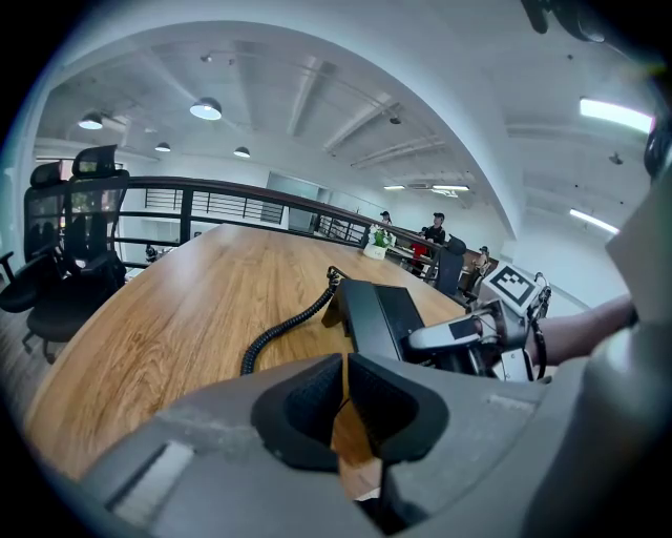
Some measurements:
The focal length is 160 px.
viewer distance to the phone at (378, 316)	0.6 ft
the spot at (443, 283) depth from viewpoint	4.9 ft
the spot at (263, 176) depth from viewpoint	14.3 ft
camera depth of the spot at (259, 171)	14.0 ft
point-to-point distance the phone at (378, 316)–the spot at (230, 158)	19.3 ft
the spot at (230, 158) z-depth	11.9 ft
the spot at (323, 209) distance from viewpoint	3.1 ft
